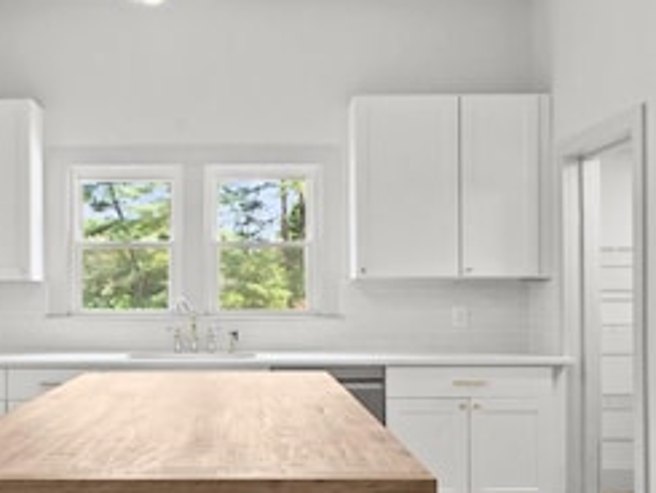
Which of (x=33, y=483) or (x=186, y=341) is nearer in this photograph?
(x=33, y=483)

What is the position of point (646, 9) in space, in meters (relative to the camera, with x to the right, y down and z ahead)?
(1.35, -1.00, 4.00)

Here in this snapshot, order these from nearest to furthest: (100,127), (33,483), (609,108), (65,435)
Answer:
(33,483), (65,435), (609,108), (100,127)

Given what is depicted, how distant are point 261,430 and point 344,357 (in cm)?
281

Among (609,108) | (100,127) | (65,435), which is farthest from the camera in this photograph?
(100,127)

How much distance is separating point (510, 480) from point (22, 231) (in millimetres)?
3008

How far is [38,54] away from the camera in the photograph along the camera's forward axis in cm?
518

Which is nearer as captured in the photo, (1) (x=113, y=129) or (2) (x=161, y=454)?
(2) (x=161, y=454)

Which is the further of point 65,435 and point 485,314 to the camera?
point 485,314

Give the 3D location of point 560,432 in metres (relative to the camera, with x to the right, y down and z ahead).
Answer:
(1.23, 1.01, 4.70)

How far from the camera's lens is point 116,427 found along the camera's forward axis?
1892 millimetres

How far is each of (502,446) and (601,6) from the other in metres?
2.26

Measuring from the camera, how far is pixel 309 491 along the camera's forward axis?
52.8 inches

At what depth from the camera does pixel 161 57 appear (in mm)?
5257

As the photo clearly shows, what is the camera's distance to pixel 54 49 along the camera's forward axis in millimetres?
5196

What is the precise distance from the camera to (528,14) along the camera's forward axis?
5463 mm

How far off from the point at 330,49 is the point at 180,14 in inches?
36.6

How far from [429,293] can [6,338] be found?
101 inches

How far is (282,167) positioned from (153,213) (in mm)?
836

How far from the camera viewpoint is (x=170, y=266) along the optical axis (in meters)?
5.22

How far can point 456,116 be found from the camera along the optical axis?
16.6 ft

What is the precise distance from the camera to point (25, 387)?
14.4 ft

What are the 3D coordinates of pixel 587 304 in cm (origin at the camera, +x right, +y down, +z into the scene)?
(140, 33, 487)
